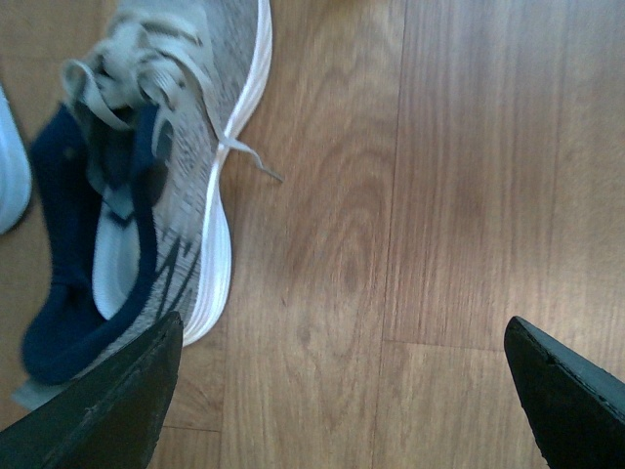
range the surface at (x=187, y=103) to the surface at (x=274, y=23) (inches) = 4.7
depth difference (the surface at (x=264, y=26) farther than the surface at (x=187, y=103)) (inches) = 2.3
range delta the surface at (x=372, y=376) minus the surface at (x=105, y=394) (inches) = 7.6
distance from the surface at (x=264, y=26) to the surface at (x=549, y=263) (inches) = 9.4
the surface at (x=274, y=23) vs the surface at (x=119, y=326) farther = surface at (x=274, y=23)
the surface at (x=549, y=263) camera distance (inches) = 10.1
